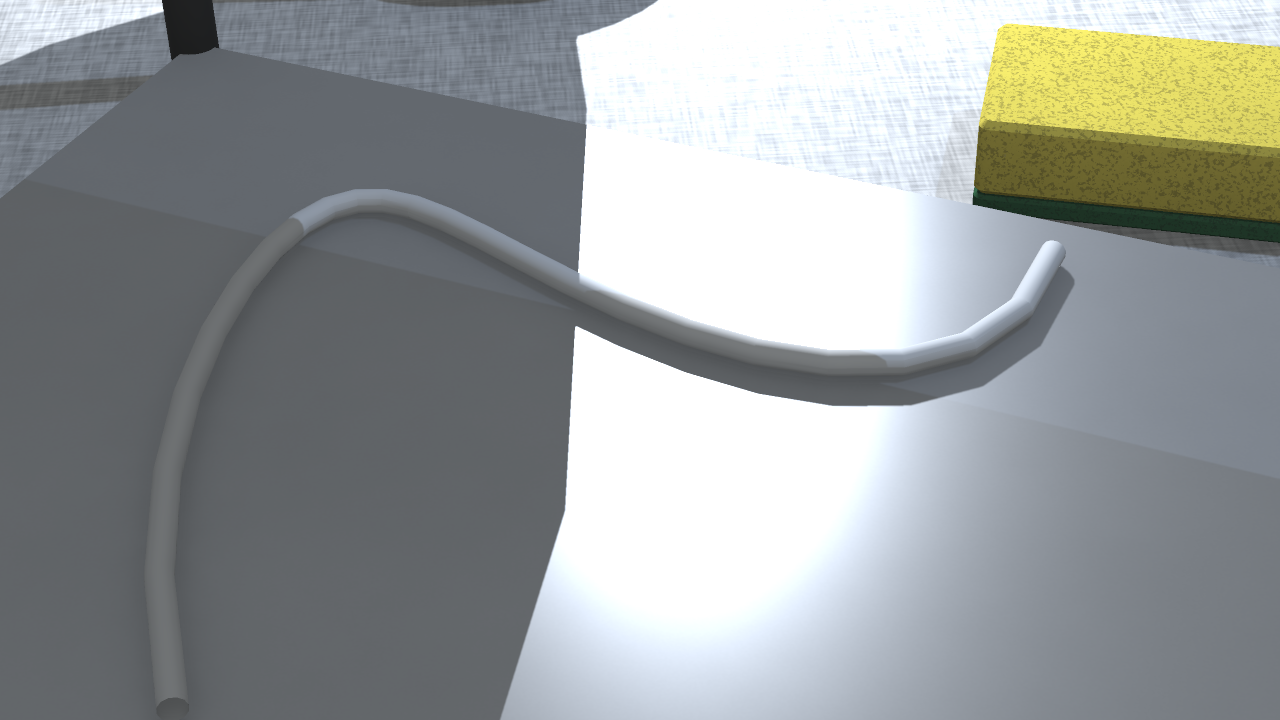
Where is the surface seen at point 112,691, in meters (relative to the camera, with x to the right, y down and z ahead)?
(-0.113, 0.071, 0.474)

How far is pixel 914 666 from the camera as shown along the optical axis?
1.560 feet

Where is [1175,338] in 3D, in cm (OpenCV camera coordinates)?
(13.8, -0.6, 57.1)

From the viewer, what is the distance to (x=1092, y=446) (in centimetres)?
53.5

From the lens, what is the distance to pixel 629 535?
0.512 meters

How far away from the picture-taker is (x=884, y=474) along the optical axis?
20.79 inches

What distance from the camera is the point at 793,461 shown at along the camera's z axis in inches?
20.97

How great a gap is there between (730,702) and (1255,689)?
11.1 centimetres

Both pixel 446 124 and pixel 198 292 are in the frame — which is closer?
pixel 198 292

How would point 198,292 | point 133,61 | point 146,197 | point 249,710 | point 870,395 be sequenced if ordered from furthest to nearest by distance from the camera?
point 133,61 → point 146,197 → point 198,292 → point 870,395 → point 249,710

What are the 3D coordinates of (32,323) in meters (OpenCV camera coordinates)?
(-0.160, -0.010, 0.585)

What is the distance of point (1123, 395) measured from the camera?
0.551 meters

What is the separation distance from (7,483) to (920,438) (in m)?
0.220

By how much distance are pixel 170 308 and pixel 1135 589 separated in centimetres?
26.2

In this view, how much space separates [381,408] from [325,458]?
0.023 metres

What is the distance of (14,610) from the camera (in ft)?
1.623

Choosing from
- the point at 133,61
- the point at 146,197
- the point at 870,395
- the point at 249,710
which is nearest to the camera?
the point at 249,710

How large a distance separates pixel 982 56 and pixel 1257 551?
0.265 m

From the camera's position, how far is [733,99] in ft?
2.311

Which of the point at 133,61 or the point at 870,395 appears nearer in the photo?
the point at 870,395

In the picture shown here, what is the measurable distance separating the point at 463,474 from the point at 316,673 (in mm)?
73

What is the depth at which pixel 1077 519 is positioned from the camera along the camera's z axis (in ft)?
1.685

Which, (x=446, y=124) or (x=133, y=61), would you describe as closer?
(x=446, y=124)
